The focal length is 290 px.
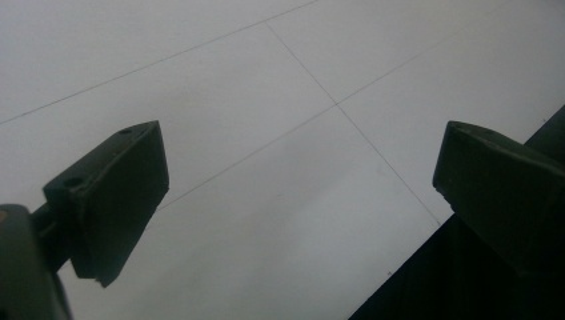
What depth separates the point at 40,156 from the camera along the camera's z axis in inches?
6.25

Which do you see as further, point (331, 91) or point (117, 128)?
point (331, 91)

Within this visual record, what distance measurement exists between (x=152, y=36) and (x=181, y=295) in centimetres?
17.4

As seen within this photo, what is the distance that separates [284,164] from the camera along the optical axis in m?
0.185

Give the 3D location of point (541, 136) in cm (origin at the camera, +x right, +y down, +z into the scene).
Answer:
(21.3, -1.9, 23.6)

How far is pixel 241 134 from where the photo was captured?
0.188 meters

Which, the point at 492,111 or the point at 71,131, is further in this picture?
the point at 492,111

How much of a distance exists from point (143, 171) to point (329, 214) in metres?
0.122

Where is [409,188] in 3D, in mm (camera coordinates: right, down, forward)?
(86, 19, 194)

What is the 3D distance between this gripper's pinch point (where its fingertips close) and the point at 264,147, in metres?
0.081

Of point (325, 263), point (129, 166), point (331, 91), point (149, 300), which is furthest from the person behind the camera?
point (331, 91)

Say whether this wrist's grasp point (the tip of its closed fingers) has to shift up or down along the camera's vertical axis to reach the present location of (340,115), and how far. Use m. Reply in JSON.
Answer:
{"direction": "up", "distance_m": 0.028}

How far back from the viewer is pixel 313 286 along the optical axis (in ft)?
0.517

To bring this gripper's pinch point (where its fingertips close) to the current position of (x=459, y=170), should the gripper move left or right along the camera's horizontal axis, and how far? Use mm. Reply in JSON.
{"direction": "right", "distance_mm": 45}

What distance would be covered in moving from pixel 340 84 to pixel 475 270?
0.152 metres

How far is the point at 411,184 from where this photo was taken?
19.6cm

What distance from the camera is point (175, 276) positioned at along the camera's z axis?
0.147 metres

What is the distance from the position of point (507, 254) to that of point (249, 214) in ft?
0.407

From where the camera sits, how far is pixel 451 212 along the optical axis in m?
0.193

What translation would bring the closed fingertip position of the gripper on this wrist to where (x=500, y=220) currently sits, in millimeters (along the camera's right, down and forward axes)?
(47, 19, -39)

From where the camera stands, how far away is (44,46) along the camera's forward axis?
0.188 m

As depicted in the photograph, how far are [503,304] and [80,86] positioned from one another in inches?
11.45

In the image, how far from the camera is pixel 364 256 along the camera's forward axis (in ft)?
0.557

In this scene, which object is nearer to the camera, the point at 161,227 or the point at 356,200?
the point at 161,227

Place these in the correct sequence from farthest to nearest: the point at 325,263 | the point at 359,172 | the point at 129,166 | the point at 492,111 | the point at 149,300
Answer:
1. the point at 492,111
2. the point at 359,172
3. the point at 325,263
4. the point at 149,300
5. the point at 129,166

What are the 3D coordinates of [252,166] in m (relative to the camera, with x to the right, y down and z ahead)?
(-0.019, 0.004, 0.181)

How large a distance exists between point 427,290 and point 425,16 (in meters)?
0.241
